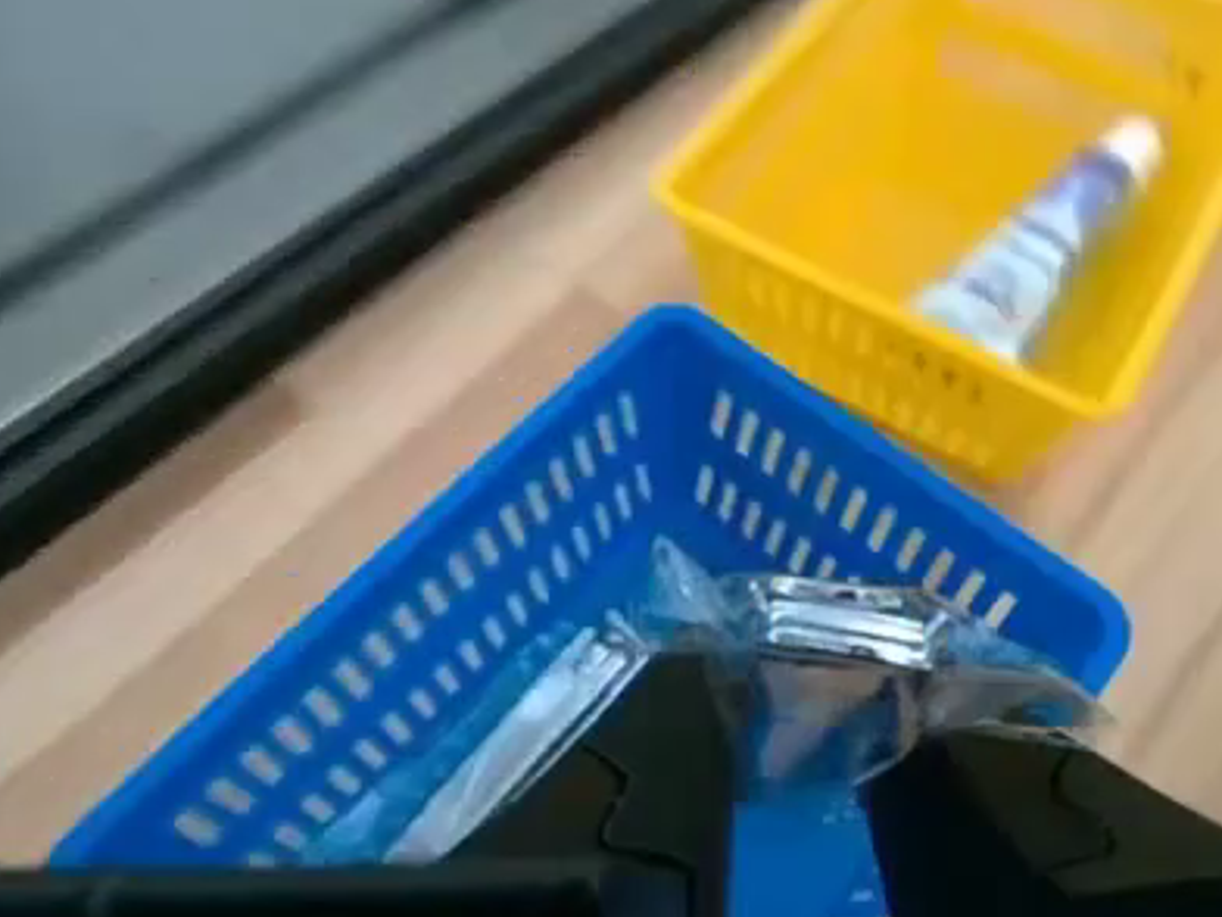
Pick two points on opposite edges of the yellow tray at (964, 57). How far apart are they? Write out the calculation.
True size ≈ 11.3 cm
Edge pixels: (782, 37), (1188, 287)
Size in the image = √((1188 − 782)² + (287 − 37)²) = 477 px
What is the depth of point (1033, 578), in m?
0.184
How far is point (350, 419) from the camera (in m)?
0.256
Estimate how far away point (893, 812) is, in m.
0.086
